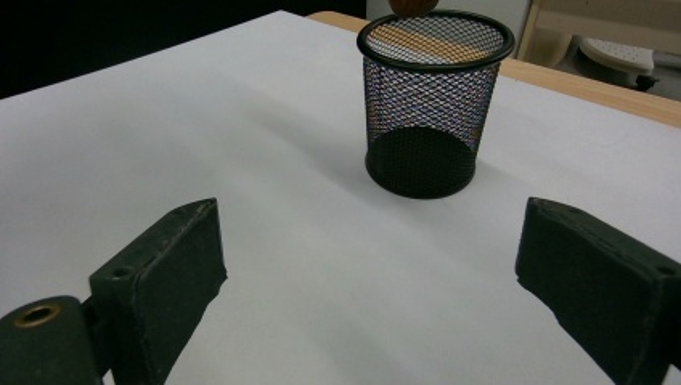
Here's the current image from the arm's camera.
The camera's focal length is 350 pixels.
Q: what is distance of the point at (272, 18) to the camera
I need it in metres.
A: Its depth is about 0.555 metres.
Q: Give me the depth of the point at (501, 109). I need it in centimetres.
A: It's about 32.3 centimetres away.
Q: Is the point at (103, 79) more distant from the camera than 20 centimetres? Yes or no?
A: Yes
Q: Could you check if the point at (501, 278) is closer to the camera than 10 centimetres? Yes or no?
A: No
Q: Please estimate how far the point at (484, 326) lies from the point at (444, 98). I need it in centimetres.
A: Around 12.3 centimetres, point to point.
